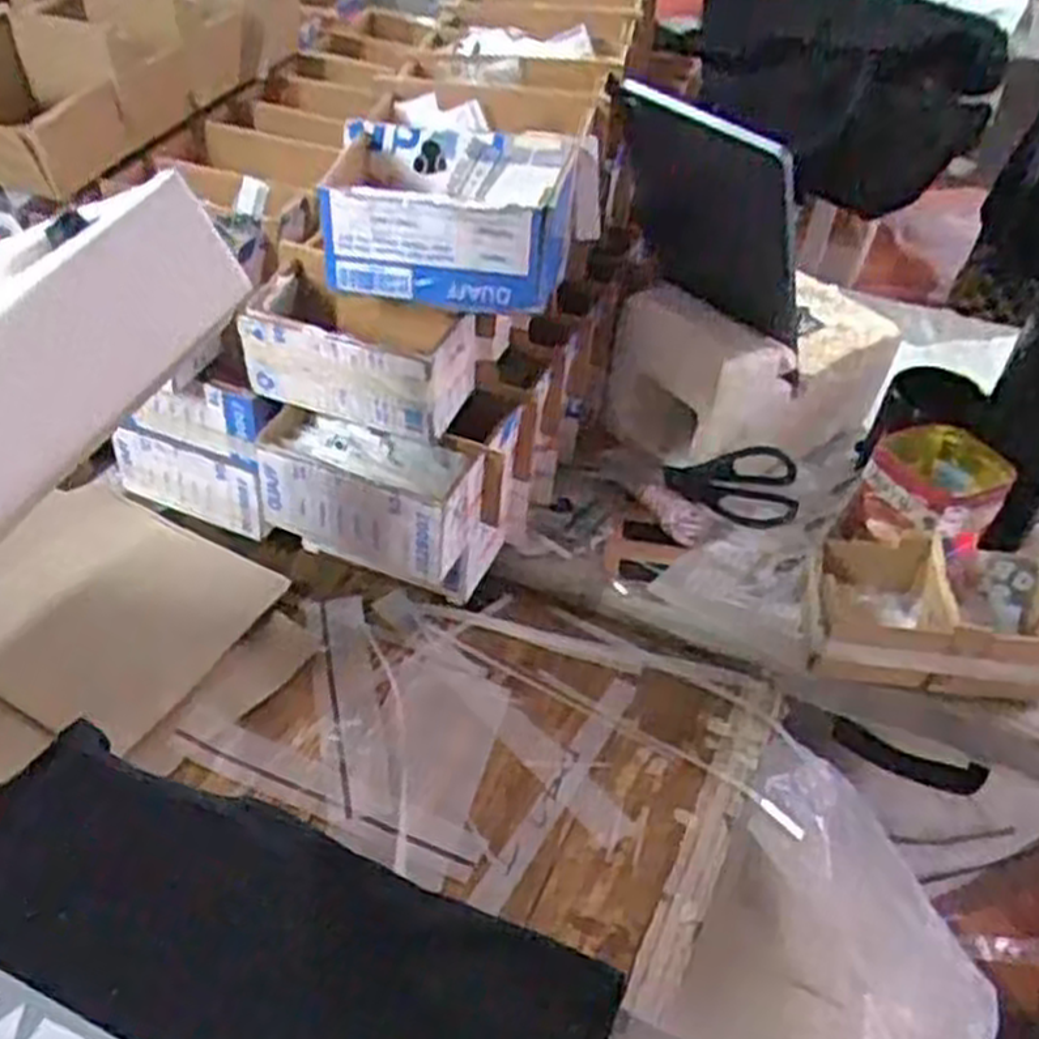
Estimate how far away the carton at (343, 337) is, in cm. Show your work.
Opposite edges: (241, 313), (471, 394)
Actual span ~ 17.7 cm
Span in the image = sqrt((471 - 241)**2 + (394 - 313)**2) = 244 px
Focal length ~ 1030 px
Depth = focal length * actual span / span in the image = 1030 * 17.7 / 244 = 74.7 cm
